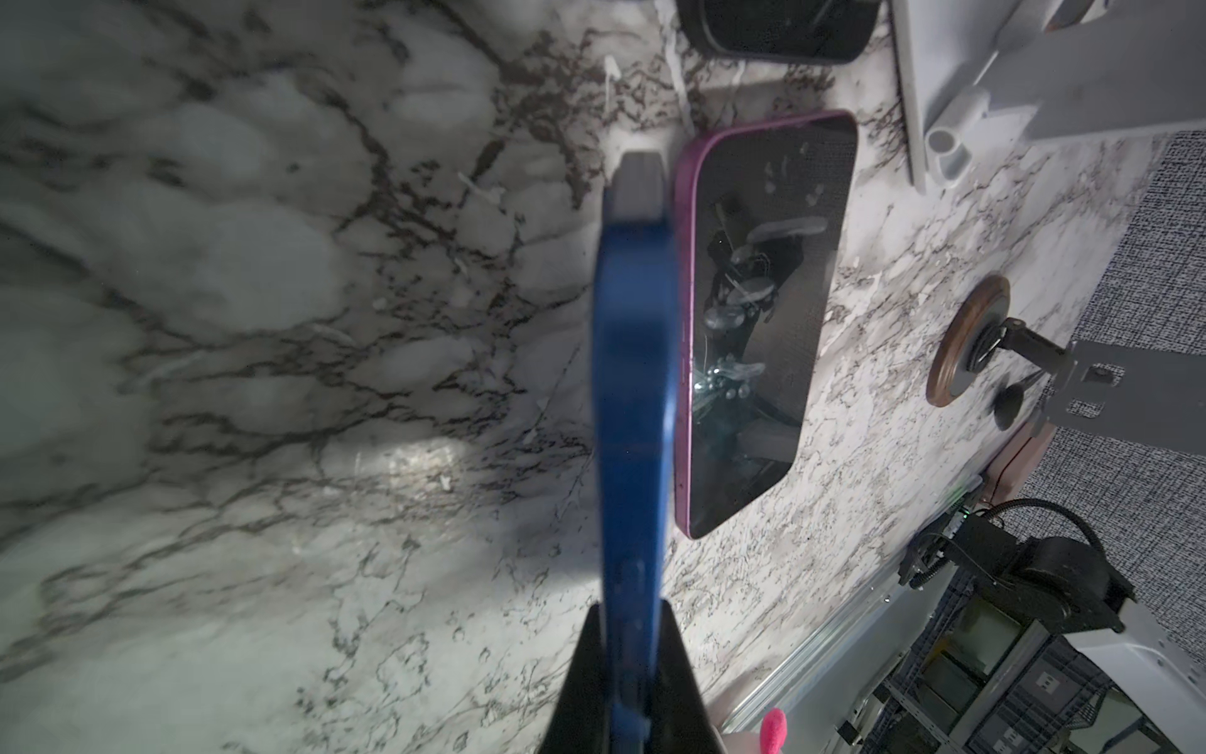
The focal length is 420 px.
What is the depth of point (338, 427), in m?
0.090
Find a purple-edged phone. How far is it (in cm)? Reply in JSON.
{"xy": [764, 176], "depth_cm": 11.9}
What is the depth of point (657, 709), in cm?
6.3
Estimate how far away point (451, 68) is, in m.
0.078
